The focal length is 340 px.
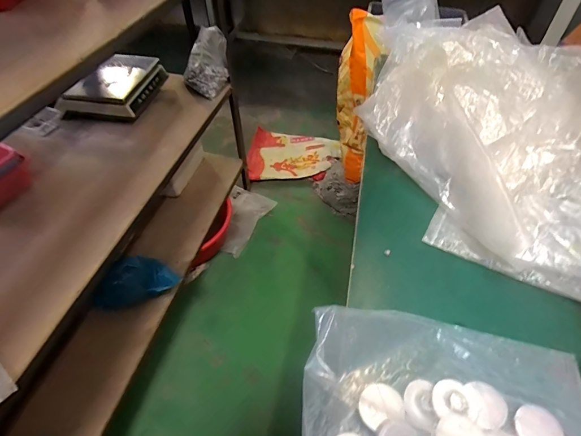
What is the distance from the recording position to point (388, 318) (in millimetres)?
543

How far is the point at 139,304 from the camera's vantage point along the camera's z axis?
105.9cm

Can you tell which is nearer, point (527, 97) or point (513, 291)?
point (513, 291)

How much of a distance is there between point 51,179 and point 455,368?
3.478ft

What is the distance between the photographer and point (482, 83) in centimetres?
72.8

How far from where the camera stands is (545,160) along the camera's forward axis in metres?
0.637

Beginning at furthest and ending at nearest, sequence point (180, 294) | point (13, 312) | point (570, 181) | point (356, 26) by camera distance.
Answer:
point (180, 294), point (356, 26), point (13, 312), point (570, 181)

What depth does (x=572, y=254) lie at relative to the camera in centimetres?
56.1

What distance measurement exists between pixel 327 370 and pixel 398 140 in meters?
0.509

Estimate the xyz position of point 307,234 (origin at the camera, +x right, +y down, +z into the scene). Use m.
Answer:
(0.076, 0.073, 1.542)

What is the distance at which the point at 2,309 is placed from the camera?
2.233 feet

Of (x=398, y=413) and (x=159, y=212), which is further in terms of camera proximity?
(x=159, y=212)

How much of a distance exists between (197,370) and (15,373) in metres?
0.602

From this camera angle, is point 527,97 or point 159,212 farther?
point 159,212

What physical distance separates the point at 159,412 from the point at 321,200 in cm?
109.3

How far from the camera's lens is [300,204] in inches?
66.09

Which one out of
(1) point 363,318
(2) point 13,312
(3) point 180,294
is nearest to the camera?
(1) point 363,318

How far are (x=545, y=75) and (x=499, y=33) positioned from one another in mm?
145

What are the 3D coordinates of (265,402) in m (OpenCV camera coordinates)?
(-0.084, 0.629, 1.155)

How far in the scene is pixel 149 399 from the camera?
1102 millimetres

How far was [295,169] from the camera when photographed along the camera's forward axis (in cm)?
177.1

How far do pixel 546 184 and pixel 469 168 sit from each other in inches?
5.38

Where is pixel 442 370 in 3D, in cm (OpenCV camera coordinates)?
(22.0, 22.0, 49.0)
